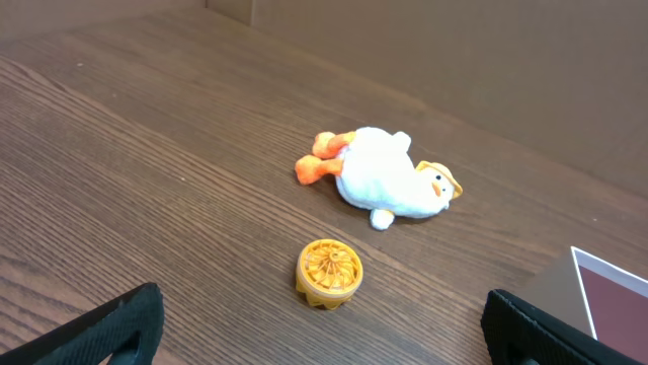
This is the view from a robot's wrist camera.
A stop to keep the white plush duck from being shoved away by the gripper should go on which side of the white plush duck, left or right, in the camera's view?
right

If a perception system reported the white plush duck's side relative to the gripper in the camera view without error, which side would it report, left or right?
right

